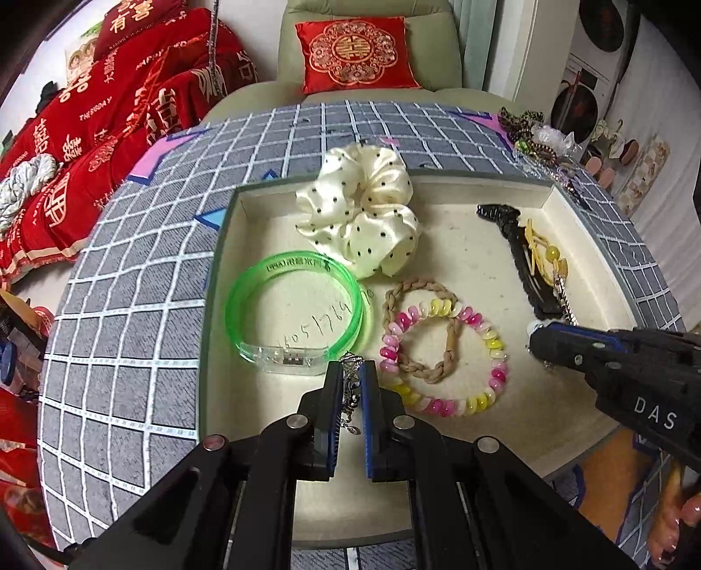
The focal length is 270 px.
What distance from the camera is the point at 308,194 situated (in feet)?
0.47

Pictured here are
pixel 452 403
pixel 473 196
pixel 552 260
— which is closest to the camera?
pixel 452 403

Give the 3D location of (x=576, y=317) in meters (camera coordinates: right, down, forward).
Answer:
(0.170, 0.013, 0.154)

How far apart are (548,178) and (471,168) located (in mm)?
130

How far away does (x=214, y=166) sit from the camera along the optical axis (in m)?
0.25

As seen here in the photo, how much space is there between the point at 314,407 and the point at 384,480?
0.04m

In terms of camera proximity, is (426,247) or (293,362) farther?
(426,247)

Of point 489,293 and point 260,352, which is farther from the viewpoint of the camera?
point 489,293

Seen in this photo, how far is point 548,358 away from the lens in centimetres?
12.2

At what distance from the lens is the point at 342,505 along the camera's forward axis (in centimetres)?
10.2

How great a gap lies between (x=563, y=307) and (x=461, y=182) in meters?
0.12

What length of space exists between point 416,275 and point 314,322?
71 millimetres

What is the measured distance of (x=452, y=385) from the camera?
132 mm

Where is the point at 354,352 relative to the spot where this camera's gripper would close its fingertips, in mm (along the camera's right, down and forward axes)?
(1, -7, 10)

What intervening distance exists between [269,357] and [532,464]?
0.16 metres

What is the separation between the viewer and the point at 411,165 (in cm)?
24.2

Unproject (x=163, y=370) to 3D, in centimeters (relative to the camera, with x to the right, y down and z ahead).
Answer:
(-11.9, 4.4, 13.5)

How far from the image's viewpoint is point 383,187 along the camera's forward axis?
6.16 inches

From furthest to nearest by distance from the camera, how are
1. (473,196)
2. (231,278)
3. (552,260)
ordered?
(473,196), (552,260), (231,278)

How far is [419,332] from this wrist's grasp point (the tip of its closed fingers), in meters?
0.04

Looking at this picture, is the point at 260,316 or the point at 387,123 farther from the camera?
the point at 387,123

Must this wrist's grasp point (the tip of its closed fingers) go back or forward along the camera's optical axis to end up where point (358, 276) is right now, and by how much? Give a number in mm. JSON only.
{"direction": "forward", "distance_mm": 21}

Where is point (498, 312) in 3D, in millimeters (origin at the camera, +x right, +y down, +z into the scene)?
(92, 8, 155)

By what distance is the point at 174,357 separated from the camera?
0.14 metres

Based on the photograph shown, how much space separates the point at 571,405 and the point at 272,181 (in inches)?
9.95

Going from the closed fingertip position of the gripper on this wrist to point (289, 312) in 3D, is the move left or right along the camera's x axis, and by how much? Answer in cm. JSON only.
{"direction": "left", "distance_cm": 3.7}

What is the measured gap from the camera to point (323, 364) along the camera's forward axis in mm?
128
